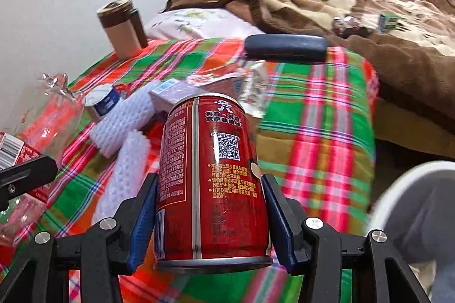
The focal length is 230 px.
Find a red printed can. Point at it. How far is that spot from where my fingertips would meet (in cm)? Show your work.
Where the fingertips would meet: at (209, 186), depth: about 12.9 cm
Red printed can: at (212, 226), depth: about 7.6 cm
Ahead = object depth - fingertip depth = 7.6 - 12.9 = -5.3 cm
Right of the fingertips: about 0.0 cm
Down from the fingertips: about 0.0 cm
Straight-line distance = sqrt(ahead^2 + right^2 + down^2) = sqrt((-5.3)^2 + 0.0^2 + 0.0^2) = 5.3 cm
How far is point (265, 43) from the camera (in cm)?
36.6
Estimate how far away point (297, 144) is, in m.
0.222
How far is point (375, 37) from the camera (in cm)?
50.6
